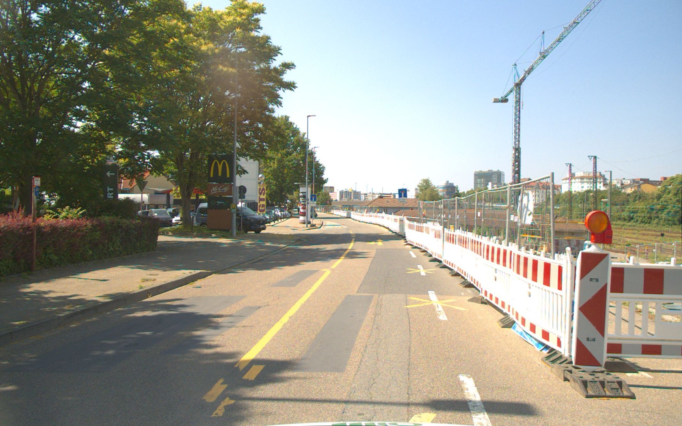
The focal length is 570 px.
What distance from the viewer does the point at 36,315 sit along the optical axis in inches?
318

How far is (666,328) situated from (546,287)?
275 cm

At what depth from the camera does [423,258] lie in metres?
19.6

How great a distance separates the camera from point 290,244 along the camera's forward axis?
29.3 metres

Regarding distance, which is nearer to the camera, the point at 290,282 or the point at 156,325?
the point at 156,325

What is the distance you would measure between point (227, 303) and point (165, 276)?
4258mm

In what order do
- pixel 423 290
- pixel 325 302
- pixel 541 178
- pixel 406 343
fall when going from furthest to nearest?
pixel 423 290 → pixel 325 302 → pixel 541 178 → pixel 406 343

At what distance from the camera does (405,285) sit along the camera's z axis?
12.0 m

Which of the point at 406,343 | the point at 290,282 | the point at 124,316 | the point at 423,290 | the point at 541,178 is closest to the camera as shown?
the point at 406,343

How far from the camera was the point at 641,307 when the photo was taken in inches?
386

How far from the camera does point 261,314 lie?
8733mm

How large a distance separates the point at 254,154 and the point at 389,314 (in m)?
29.9

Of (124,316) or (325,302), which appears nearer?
(124,316)

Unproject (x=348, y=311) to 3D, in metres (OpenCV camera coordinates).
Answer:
(0.04, 1.51, 8.90)

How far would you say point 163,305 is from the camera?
9.77 meters

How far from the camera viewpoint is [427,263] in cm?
1759

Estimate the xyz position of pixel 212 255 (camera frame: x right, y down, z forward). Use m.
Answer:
(-4.72, 1.52, 20.18)

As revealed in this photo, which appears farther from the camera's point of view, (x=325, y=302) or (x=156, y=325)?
(x=325, y=302)

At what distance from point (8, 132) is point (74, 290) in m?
9.58

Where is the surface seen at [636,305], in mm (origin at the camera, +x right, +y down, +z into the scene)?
(5023, 1585, 9944)

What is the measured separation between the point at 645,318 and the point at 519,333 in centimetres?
269

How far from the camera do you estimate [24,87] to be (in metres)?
21.4

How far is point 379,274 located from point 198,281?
437cm
